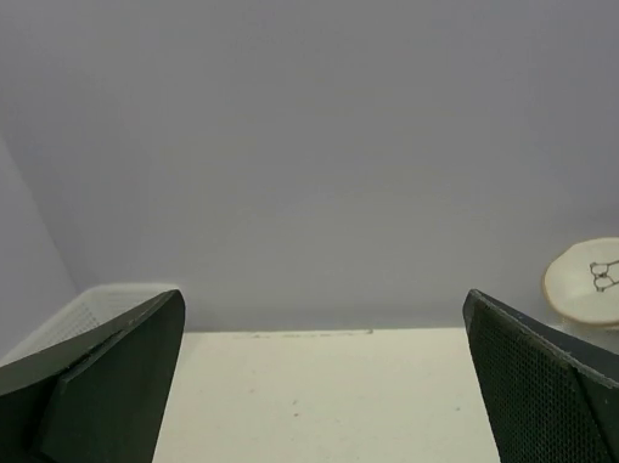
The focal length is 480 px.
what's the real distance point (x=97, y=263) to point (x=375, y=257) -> ~62.1 cm
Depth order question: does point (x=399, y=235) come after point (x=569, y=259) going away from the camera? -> Yes
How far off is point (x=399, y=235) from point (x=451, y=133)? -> ~19.8 cm
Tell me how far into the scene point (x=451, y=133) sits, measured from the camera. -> ~72.2 cm
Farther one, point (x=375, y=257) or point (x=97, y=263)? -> Point (x=97, y=263)
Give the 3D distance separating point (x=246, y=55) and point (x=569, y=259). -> ~58.0 cm
